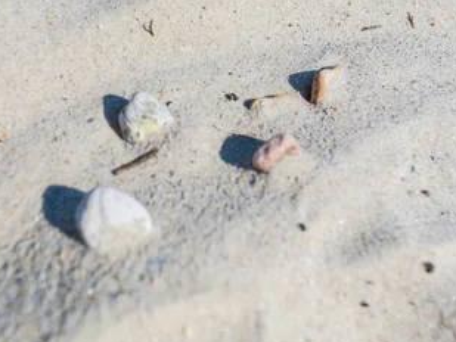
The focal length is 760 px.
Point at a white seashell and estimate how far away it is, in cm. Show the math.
Position in the image: (111, 218)
Edges: (76, 215), (151, 223)
Apparent size = √((151 − 76)² + (223 − 215)²) = 75 px
Actual size ≈ 3.2 cm
Depth = focal length × actual size ÷ apparent size = 760 × 3.2 ÷ 75 = 32.4 cm
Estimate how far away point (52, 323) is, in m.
0.302
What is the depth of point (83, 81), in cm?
38.9
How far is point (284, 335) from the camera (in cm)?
30.9
